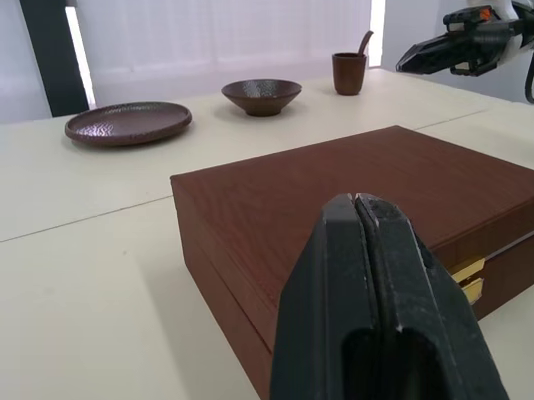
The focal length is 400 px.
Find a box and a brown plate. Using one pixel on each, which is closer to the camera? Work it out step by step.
Box: pixel (481, 209), depth ≈ 23.2 cm
Brown plate: pixel (118, 121), depth ≈ 60.7 cm
Depths: 23.2 < 60.7
Closer: box
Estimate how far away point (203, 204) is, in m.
0.25
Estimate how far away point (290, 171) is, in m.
0.29
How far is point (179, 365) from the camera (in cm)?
23.2
